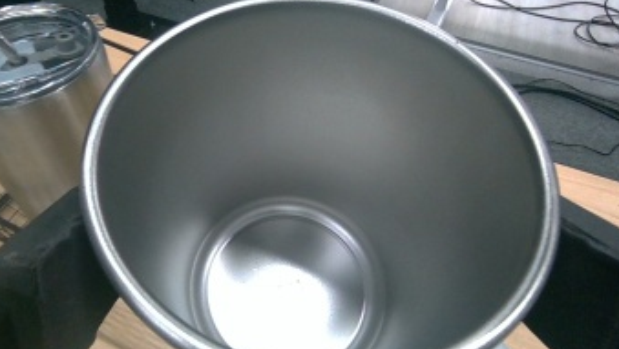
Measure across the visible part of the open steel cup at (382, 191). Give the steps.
True size ~ 8.1 cm
Opposite edges: (83, 191), (557, 191)
Size in pixels = 557 - 83 = 474 px
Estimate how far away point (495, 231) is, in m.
0.08
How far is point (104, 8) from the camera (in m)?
1.52
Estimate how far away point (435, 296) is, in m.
0.09
